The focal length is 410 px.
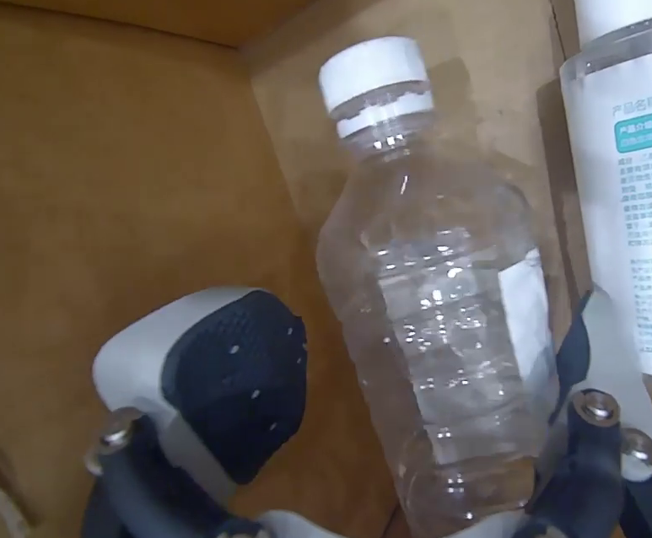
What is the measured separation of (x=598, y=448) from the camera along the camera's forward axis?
0.220 ft

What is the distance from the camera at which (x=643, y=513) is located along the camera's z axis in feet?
0.207

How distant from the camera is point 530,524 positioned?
5.6 centimetres

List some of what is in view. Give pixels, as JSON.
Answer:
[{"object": "clear plastic bottle", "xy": [428, 224]}]

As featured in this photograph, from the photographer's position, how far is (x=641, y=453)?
0.222 feet

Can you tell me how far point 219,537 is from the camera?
6.3 centimetres

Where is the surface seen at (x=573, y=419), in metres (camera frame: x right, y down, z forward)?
(0.051, 0.031, 0.074)

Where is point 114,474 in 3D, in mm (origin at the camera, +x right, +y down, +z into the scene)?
(-38, 37, 76)

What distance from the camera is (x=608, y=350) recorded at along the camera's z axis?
0.289ft

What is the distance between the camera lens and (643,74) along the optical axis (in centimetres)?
10.9

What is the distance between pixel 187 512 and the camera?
2.79 inches
